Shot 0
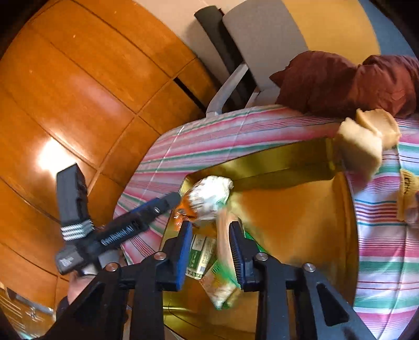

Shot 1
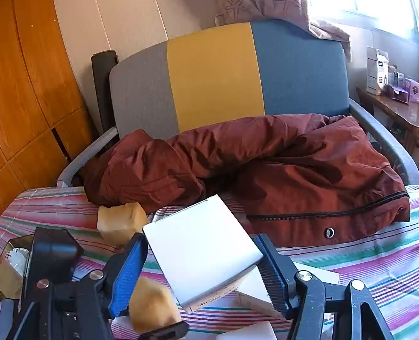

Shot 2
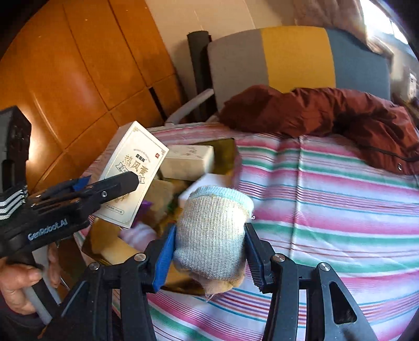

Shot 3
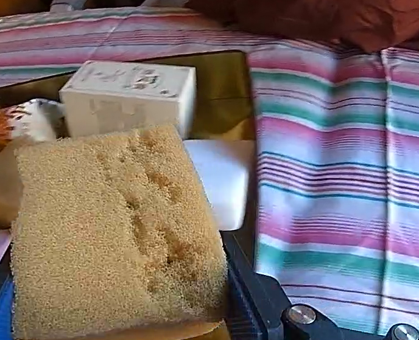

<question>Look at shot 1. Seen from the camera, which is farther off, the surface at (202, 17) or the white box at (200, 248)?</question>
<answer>the surface at (202, 17)</answer>
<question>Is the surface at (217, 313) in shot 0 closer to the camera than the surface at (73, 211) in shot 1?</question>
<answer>yes</answer>
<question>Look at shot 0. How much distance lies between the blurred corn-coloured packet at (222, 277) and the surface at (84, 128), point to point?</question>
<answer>0.929 metres</answer>
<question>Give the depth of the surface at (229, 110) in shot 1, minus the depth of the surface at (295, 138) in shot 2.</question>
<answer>0.448 metres</answer>
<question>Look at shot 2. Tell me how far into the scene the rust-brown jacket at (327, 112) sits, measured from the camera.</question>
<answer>0.261 metres</answer>
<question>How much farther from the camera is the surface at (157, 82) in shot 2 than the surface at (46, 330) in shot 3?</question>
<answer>1.009 metres</answer>
